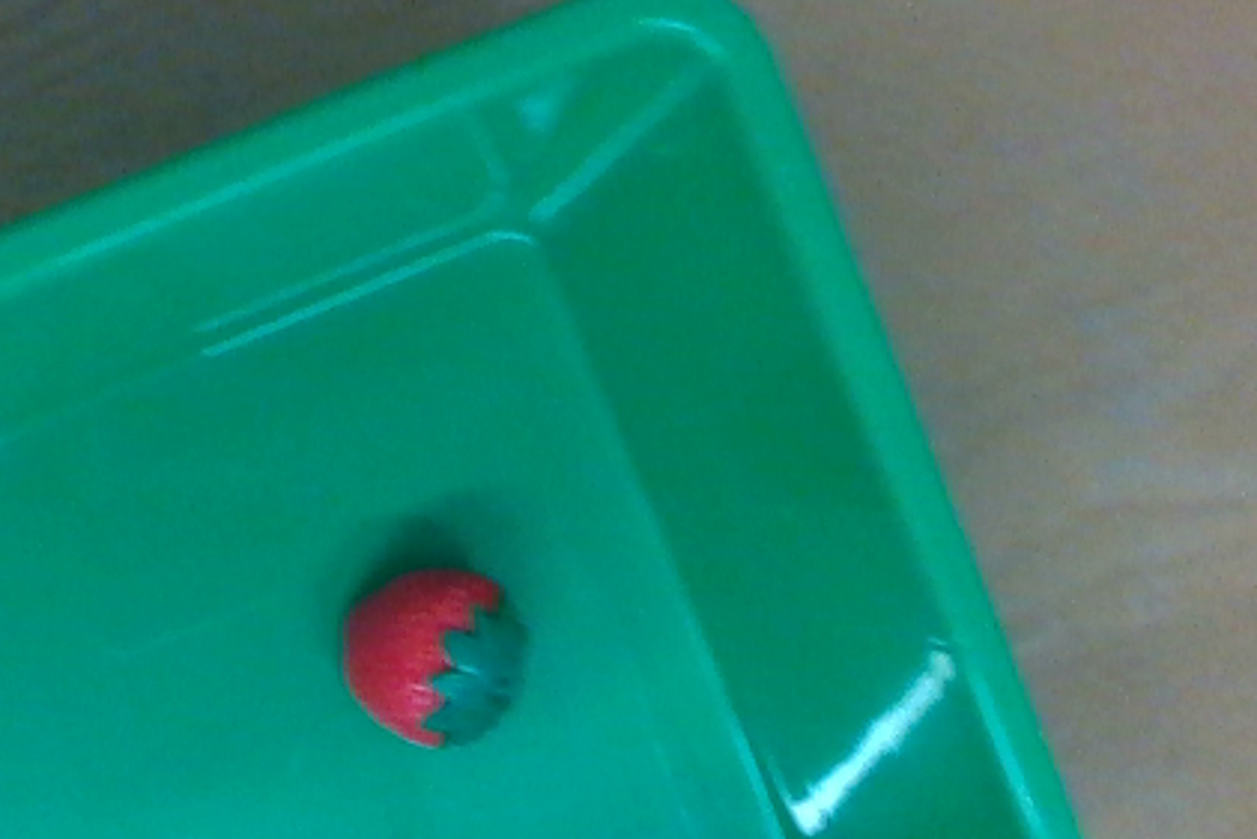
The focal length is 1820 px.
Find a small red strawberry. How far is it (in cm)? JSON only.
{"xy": [434, 658], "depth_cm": 29.4}
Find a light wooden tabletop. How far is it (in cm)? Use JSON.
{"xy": [1151, 153], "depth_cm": 31.1}
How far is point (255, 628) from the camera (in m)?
0.308
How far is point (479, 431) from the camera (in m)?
0.307
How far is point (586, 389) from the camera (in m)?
0.307
